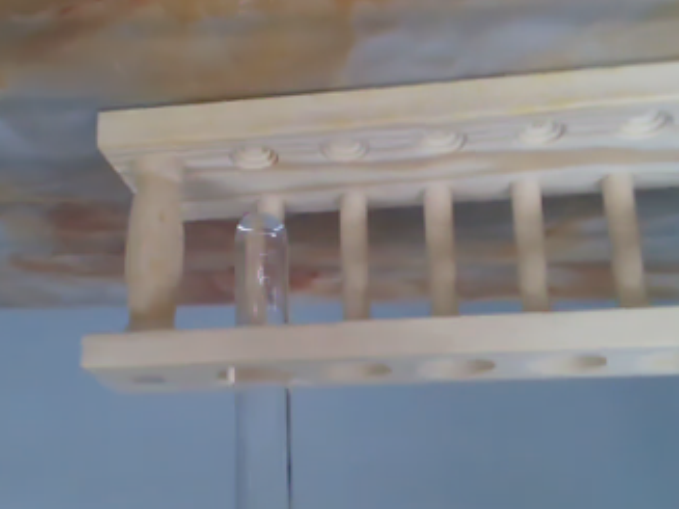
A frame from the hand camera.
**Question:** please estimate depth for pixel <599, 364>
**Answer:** About 254 millimeters

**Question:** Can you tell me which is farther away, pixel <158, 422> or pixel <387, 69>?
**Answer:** Pixel <158, 422>

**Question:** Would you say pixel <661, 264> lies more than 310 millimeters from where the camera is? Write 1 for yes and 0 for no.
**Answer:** 1

